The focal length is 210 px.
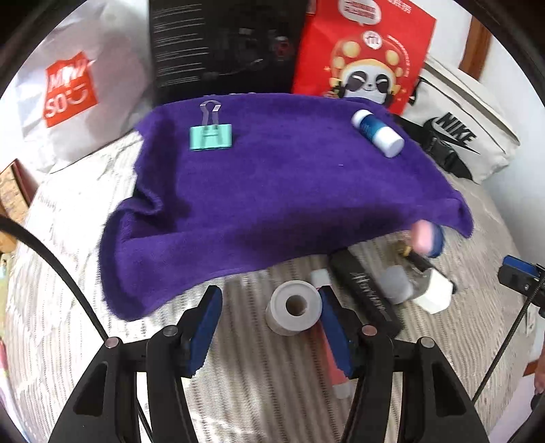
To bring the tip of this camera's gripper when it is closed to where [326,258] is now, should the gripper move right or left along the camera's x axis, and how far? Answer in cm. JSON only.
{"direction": "right", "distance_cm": 4.4}

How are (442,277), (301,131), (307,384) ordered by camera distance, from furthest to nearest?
(301,131)
(442,277)
(307,384)

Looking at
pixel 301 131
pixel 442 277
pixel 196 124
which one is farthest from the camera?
pixel 301 131

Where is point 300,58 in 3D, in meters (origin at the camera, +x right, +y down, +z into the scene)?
(0.045, -0.255, 0.217)

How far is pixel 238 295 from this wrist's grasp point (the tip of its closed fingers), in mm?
21

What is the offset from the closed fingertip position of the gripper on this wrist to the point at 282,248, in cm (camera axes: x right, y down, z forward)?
(0.9, -2.6, 0.3)

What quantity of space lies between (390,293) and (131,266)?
172 millimetres

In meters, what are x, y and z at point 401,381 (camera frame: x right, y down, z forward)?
(0.099, 0.109, 0.105)

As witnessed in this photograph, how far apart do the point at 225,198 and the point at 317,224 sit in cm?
8.3

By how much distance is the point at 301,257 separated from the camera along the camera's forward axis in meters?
0.153

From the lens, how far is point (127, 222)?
0.355 feet

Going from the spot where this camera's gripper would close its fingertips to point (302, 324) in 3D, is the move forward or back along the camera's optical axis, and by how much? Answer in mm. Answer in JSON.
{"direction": "back", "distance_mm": 31}

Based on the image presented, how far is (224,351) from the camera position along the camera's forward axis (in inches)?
4.50

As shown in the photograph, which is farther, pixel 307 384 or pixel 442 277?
pixel 442 277

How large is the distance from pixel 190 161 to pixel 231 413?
0.216 meters

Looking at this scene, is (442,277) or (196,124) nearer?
(442,277)

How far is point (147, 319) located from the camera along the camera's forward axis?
11.7cm

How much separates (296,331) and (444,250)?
0.646ft

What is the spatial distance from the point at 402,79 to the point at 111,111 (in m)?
0.455

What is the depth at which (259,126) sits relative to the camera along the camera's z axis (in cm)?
23.4

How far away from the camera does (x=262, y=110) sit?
23.7 cm

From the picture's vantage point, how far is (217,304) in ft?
0.350

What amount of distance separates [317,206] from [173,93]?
0.257 meters

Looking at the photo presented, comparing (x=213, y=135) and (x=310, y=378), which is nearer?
(x=310, y=378)

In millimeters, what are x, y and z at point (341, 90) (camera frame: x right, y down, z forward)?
(112, -226, 253)

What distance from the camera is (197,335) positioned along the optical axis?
7.5 cm

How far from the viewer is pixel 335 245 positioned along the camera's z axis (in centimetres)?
15.0
